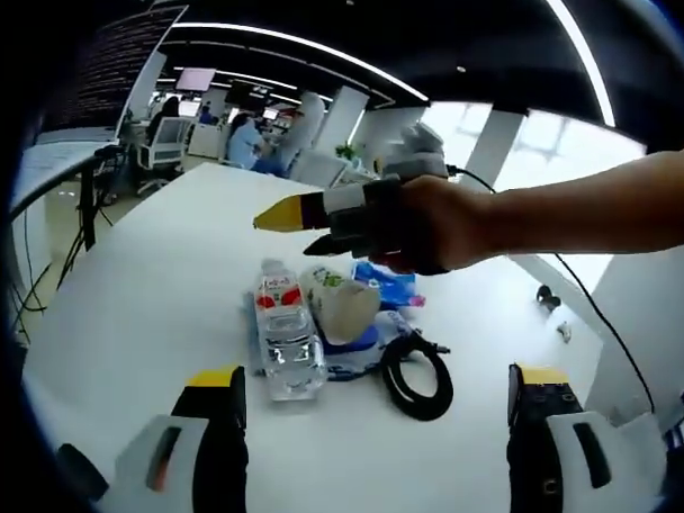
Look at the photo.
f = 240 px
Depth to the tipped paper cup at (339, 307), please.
22.6 centimetres
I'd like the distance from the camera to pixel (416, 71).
321.5 centimetres
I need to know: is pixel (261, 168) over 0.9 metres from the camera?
yes
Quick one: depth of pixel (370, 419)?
18.8 centimetres
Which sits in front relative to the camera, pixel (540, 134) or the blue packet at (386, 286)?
the blue packet at (386, 286)
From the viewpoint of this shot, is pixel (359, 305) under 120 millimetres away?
no
